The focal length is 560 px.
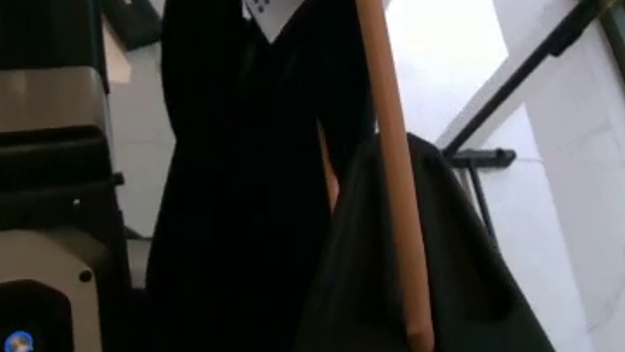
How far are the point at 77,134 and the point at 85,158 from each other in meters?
0.018

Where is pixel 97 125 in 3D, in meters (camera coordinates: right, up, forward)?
(-0.155, 0.037, 0.415)

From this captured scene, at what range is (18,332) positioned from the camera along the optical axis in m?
0.361

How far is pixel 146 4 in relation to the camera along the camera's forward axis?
1.449m

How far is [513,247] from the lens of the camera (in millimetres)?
930

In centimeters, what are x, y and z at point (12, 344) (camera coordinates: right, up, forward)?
(-18.4, -10.4, 35.6)

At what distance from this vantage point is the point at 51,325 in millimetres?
364

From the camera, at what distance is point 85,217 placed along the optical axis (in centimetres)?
40.8

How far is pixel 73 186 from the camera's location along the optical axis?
41.3 cm

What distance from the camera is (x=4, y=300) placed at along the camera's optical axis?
362 millimetres

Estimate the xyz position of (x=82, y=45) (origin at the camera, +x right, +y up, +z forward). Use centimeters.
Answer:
(-17.6, 10.0, 43.7)

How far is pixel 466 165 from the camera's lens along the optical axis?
39.78 inches

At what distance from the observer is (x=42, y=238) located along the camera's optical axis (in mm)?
380
